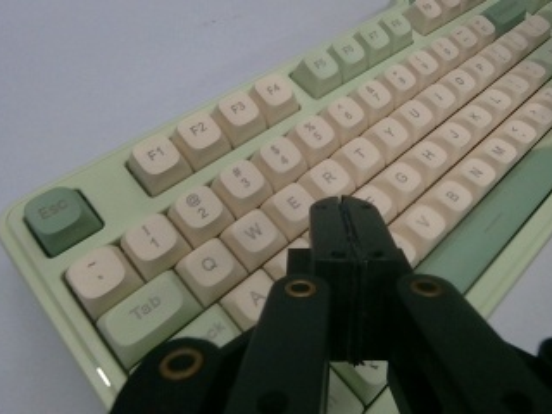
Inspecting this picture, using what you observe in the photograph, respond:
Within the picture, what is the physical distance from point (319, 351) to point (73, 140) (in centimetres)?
17.6

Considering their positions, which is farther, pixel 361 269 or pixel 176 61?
pixel 176 61

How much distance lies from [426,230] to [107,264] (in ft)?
0.355

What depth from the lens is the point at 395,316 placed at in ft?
0.221

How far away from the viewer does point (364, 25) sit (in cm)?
18.4

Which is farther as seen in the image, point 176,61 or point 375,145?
point 176,61

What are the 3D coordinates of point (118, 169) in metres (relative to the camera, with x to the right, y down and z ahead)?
(-0.058, -0.014, 0.142)

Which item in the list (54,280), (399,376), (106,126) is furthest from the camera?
(106,126)

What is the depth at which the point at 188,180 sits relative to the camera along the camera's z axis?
0.142 m

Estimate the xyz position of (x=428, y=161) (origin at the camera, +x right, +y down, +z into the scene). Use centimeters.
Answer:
(6.3, -1.9, 15.0)

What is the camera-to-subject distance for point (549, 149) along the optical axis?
16.1 cm

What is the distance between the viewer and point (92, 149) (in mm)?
184

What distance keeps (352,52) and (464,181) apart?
79mm

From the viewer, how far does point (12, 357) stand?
13.4 cm

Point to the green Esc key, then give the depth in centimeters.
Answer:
[61,218], 12.2 centimeters

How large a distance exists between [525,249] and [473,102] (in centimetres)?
7.6

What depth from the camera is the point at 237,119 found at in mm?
148

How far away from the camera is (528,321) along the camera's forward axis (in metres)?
0.148
